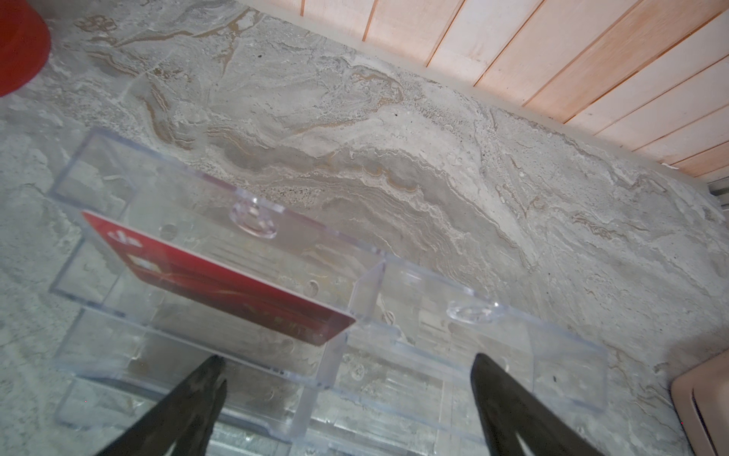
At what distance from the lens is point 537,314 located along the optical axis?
22.0cm

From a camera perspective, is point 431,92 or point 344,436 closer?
point 344,436

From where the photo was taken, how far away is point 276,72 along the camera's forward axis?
22.1cm

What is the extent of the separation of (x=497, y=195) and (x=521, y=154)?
0.064 m

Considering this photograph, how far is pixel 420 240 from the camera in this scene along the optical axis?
0.211 metres

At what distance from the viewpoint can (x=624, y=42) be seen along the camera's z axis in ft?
0.802

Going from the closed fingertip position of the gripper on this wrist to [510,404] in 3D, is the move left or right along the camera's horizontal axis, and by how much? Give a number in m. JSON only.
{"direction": "right", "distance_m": 0.046}

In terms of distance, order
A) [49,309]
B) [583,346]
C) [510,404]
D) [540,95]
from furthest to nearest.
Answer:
1. [540,95]
2. [583,346]
3. [49,309]
4. [510,404]

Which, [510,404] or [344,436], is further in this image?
[344,436]

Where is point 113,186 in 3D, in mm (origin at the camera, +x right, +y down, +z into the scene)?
(-153, -23, 164)

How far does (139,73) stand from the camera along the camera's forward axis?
190 mm

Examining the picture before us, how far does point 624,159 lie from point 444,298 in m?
0.320

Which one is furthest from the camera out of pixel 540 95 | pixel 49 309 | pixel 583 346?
pixel 540 95

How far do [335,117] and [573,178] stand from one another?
27.1 cm

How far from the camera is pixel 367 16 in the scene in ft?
0.882

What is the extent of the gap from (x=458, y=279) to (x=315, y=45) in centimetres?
23.7

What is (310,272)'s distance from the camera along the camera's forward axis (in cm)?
18.1

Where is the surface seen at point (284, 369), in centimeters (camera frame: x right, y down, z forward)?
(-4.1, 8.3, 15.8)

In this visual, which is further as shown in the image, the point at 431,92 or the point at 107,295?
the point at 431,92

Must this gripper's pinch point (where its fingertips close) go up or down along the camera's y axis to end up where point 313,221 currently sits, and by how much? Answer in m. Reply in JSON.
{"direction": "up", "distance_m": 0.053}

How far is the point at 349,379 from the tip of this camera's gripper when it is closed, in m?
0.085

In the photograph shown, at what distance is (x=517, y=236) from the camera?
9.36 inches

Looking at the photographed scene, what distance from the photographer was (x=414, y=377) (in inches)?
7.04

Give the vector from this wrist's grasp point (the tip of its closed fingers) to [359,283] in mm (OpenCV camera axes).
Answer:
(6, -11, 92)

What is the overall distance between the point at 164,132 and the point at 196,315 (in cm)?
12.3

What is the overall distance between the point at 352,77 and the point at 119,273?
0.229m

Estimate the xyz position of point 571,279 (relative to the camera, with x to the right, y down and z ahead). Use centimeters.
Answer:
(21.1, 4.8, 24.1)
